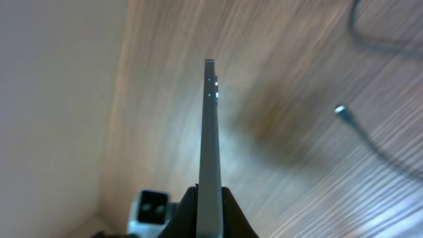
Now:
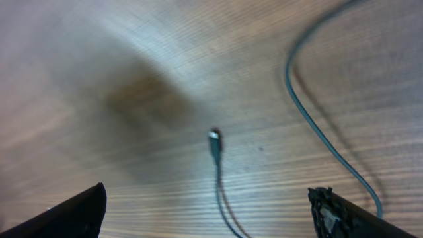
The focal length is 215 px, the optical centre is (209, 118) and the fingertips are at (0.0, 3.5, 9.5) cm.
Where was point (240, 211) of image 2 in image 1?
[406, 158]
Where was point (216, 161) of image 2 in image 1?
[355, 127]
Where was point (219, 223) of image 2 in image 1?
[399, 181]
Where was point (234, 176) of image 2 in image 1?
[378, 129]
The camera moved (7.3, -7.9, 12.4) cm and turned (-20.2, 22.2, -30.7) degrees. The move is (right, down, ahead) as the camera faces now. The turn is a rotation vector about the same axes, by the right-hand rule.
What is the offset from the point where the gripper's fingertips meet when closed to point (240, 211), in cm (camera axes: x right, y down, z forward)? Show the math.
In image 1: (406, 158)
Lens distortion: small
Without the rotation = (406, 158) rotated by (20.2, -22.2, 30.7) degrees = (268, 137)
Disparity in y = 137 − 211 = -74 px
Pixels from centre = 137 − 118 = 19 px
Depth = (focal length × move down − pixels from centre × move ahead) / disparity = (215 × (-7.9) − 19 × 12.4) / (-74) = (-1698.5 − 235.6) / (-74) = -1934.1 / (-74) = 26.1 cm
Right of the camera = (x − centre x) × depth / focal length = (240 − 209) × 26.1 / 215 = 3.8 cm
Down from the camera = (y − centre y) × depth / focal length = (211 − 118) × 26.1 / 215 = 11.3 cm
From the fingertips = (right, down, depth) − fingertips = (3.8, 11.3, 26.1) − (0.0, 3.5, 9.5) = (3.8, 7.8, 16.6) cm
Is that point where the fingertips would close? no
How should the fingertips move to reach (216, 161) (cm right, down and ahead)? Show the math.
In image 1: (355, 127)
Lens distortion: small
Without the rotation = (355, 127) rotated by (20.2, -22.2, 30.7) degrees = (255, 100)
Disparity in y = 100 − 161 = -61 px
Pixels from centre = 100 − 118 = -18 px
Depth = (focal length × move down − pixels from centre × move ahead) / disparity = (215 × (-7.9) − (-18) × 12.4) / (-61) = (-1698.5 − (-223.2)) / (-61) = -1475.3 / (-61) = 24.2 cm
Right of the camera = (x − centre x) × depth / focal length = (216 − 209) × 24.2 / 215 = 0.8 cm
Down from the camera = (y − centre y) × depth / focal length = (161 − 118) × 24.2 / 215 = 4.8 cm
From the fingertips = (right, down, depth) − fingertips = (0.8, 4.8, 24.2) − (0.0, 3.5, 9.5) = (0.8, 1.3, 14.7) cm
Is that point where the fingertips would close? no
